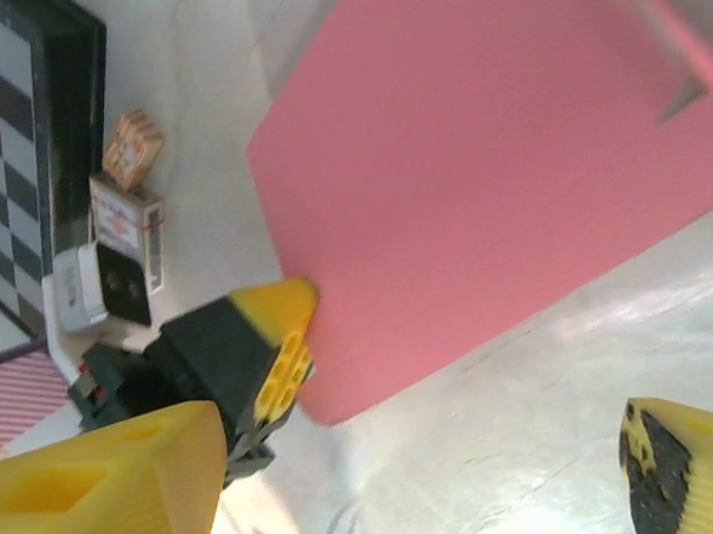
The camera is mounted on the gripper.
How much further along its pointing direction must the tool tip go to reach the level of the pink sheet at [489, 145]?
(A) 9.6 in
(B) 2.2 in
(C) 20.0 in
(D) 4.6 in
D
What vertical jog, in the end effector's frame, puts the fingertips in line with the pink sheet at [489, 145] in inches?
up: 0.4 in
